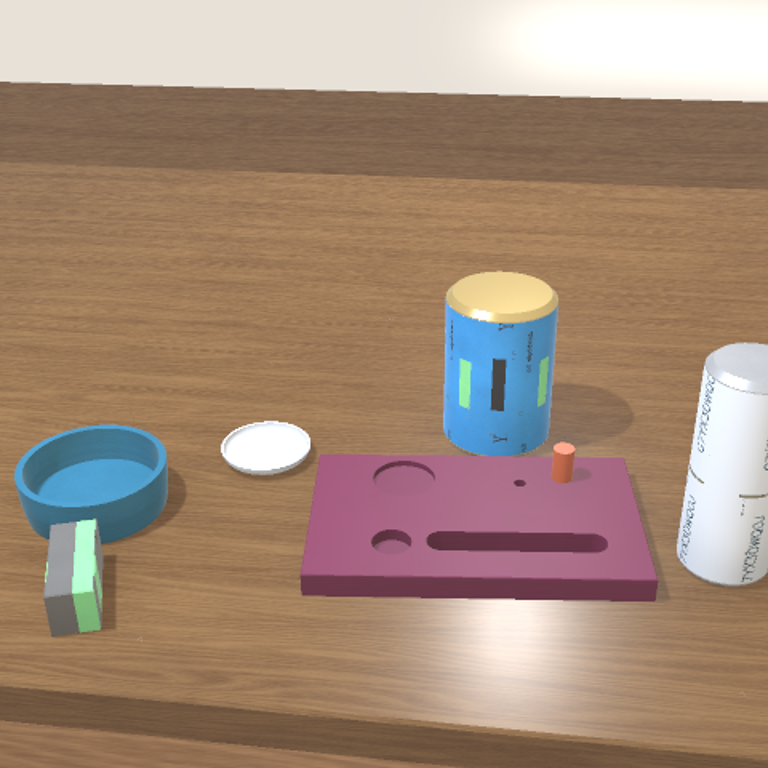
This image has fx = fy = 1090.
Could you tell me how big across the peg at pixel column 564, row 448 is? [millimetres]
13 mm.
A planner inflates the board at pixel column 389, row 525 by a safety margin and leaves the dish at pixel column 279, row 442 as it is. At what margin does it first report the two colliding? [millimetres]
13 mm.
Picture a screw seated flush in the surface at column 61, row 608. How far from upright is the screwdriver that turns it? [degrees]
90 deg.
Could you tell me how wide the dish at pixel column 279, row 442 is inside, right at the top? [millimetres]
58 mm.
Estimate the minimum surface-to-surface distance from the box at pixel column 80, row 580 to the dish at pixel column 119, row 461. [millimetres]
10 mm.
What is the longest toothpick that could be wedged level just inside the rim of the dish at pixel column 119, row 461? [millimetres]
84 mm.
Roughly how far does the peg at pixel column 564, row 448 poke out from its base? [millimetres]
22 mm.
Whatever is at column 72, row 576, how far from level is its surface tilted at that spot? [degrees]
0 deg.
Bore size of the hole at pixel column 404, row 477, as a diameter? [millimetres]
40 mm.
